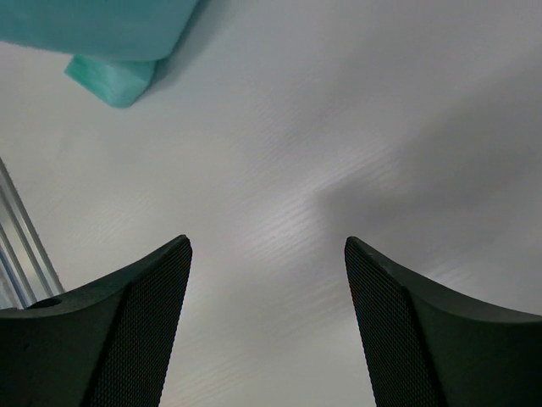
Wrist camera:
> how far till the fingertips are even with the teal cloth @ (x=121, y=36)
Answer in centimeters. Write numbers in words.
Fifteen centimetres.
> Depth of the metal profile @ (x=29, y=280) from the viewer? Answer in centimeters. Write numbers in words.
Thirty-eight centimetres.
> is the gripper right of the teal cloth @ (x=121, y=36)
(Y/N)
Y.
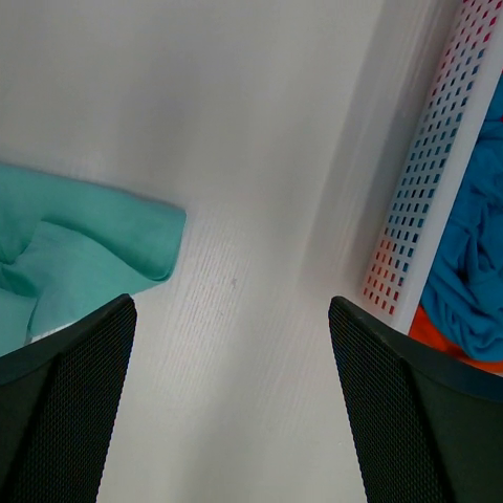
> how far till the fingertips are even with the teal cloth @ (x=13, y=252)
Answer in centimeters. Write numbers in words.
Ten centimetres.
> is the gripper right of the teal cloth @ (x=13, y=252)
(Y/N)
Y.
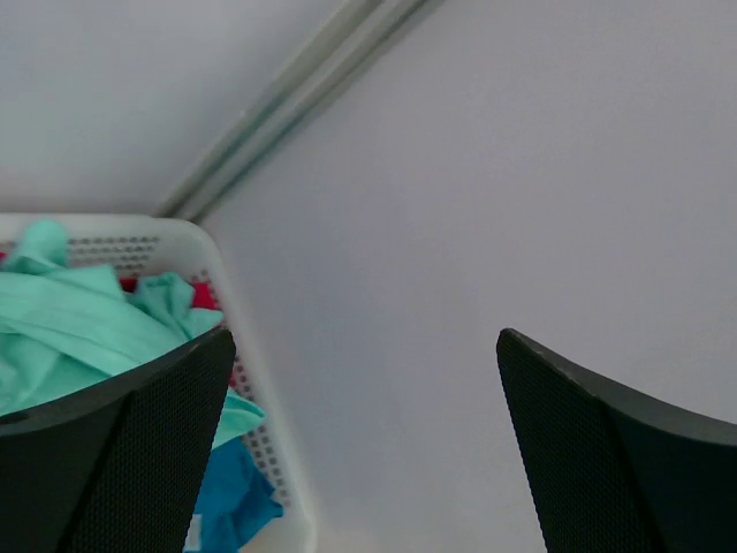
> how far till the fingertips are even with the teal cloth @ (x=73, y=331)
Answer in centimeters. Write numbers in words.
Ten centimetres.
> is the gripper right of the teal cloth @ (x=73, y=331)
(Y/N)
Y.
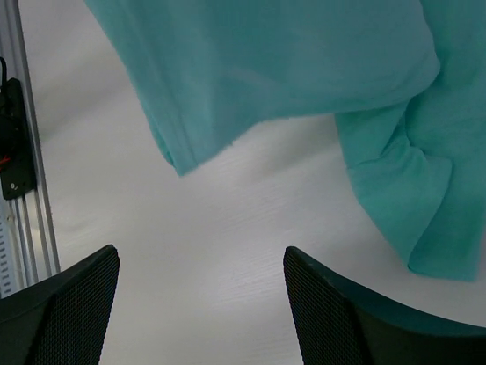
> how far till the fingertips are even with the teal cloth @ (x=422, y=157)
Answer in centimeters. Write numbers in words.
Fourteen centimetres.
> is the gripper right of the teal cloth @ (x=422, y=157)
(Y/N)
N.
